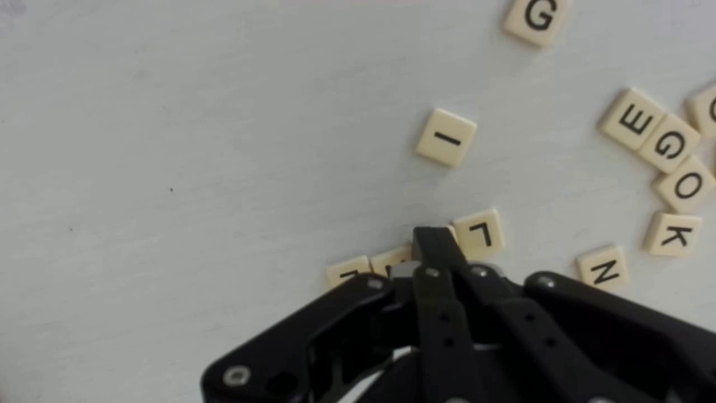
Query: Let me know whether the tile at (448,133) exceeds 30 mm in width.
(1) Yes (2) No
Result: (2)
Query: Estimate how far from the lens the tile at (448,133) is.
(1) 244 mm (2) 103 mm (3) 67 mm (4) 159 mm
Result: (4)
